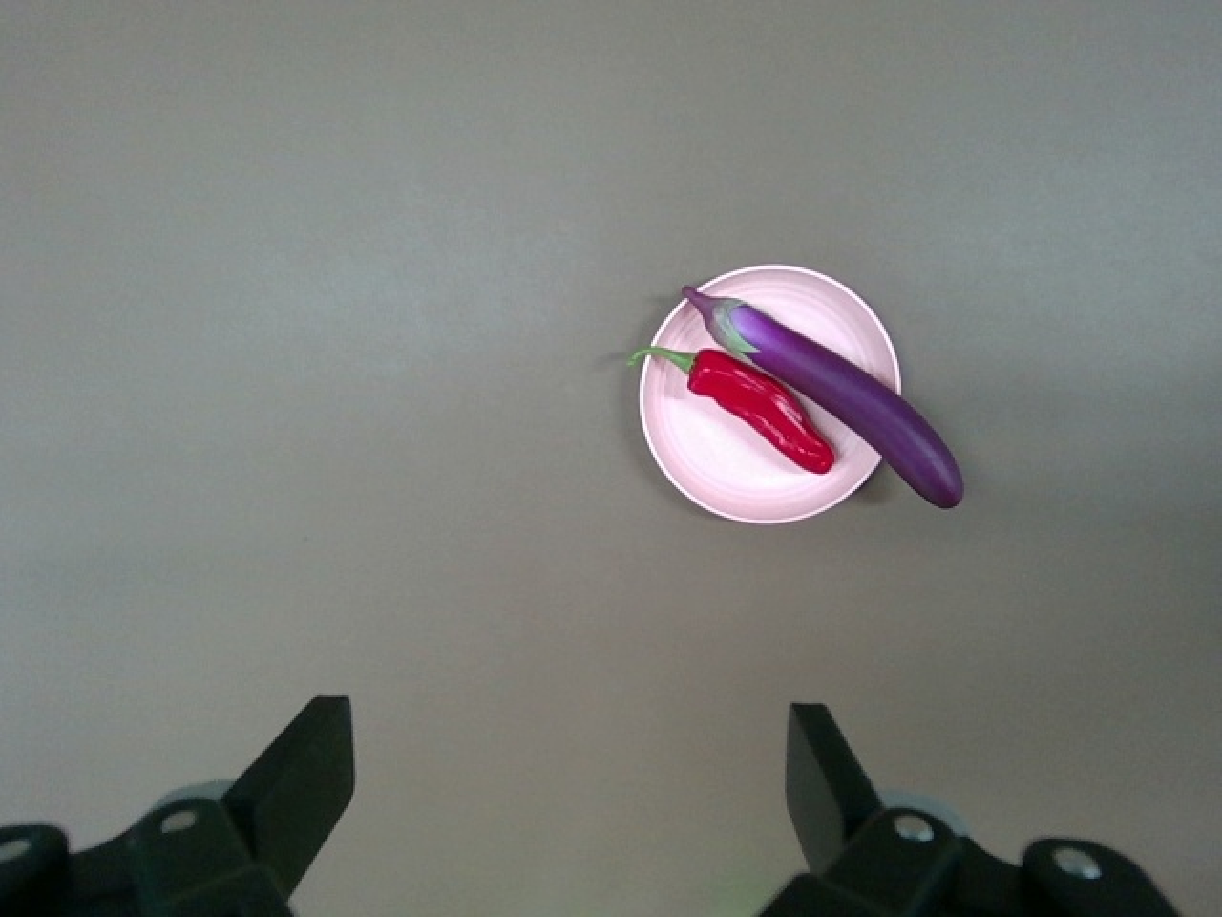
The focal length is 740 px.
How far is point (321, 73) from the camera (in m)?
0.569
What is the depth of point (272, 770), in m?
0.119
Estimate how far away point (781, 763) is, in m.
0.647
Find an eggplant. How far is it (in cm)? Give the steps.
Position in the image: (753, 335)
Endpoints: (711, 296), (963, 485)
Size in the image = sqrt((963 - 711)**2 + (485 - 296)**2) = 315 px
Physical size ~ 22.6 cm
Distance = focal length * physical size / size in the image = 740 * 22.6 / 315 = 53.1 cm
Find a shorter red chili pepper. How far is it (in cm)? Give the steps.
Position in the image: (745, 390)
Endpoints: (664, 347), (833, 450)
Size in the image = sqrt((833 - 664)**2 + (450 - 347)**2) = 198 px
Physical size ~ 15.3 cm
Distance = focal length * physical size / size in the image = 740 * 15.3 / 198 = 57.2 cm
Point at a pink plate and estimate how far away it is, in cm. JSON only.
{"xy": [722, 467], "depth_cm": 59.5}
